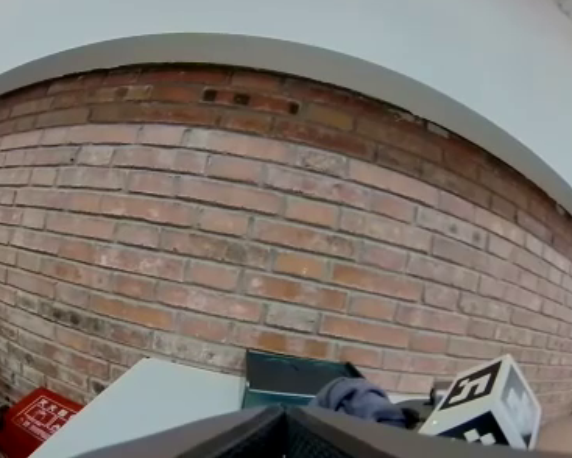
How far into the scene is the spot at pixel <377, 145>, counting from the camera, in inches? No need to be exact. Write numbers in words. Twenty-two inches
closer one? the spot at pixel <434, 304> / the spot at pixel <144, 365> The spot at pixel <144, 365>
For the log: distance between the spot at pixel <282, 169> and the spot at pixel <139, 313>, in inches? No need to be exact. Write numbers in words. Eighteen inches
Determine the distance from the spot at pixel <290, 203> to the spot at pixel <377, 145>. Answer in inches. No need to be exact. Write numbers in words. Ten inches
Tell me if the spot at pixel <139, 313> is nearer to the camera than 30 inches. Yes
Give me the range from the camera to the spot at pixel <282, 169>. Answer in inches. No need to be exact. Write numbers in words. Twenty-one inches
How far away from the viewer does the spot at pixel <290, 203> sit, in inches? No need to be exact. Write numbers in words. Twenty inches
